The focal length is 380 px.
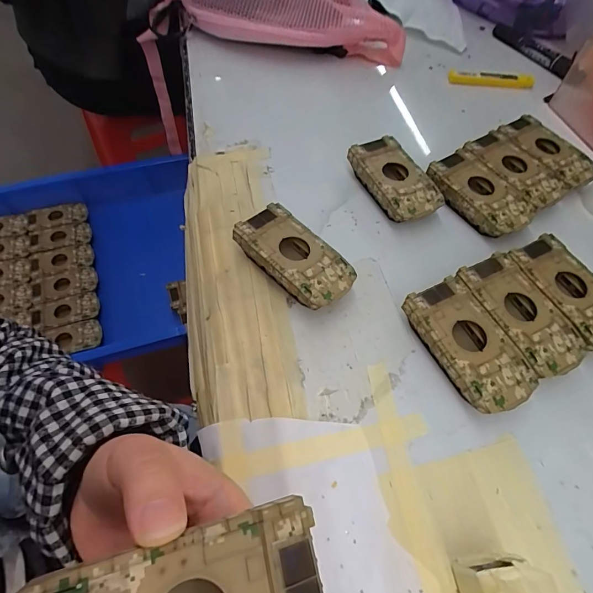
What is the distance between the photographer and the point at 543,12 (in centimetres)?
50.6

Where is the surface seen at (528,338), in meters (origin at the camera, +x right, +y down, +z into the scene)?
(0.164, 0.030, 0.268)

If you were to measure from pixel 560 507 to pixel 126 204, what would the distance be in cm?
76.2

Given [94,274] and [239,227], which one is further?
[94,274]

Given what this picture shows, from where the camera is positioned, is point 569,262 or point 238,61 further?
point 238,61

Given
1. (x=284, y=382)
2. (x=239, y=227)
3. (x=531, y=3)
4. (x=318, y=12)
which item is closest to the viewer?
(x=284, y=382)

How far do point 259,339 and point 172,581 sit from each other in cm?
16.6

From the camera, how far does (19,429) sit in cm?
22.7

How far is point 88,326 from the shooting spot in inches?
22.71

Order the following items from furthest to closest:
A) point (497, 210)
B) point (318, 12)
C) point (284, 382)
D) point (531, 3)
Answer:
point (531, 3) → point (318, 12) → point (497, 210) → point (284, 382)

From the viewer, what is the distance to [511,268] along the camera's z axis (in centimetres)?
29.7

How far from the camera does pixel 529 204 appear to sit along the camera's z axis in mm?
339

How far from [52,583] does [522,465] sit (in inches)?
10.23

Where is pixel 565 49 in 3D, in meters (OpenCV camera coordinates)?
(0.354, -0.324, 0.496)

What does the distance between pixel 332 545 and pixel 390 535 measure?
0.04 meters

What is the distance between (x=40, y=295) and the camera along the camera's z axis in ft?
1.96

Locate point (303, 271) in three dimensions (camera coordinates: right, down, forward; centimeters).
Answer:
(0.5, -1.9, 28.4)

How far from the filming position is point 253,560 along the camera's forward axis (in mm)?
129

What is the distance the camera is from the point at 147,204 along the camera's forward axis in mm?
734

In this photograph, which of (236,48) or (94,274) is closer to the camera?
(236,48)

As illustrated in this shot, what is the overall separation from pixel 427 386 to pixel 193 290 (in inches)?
7.66

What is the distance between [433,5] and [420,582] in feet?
2.17

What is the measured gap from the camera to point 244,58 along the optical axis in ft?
1.59
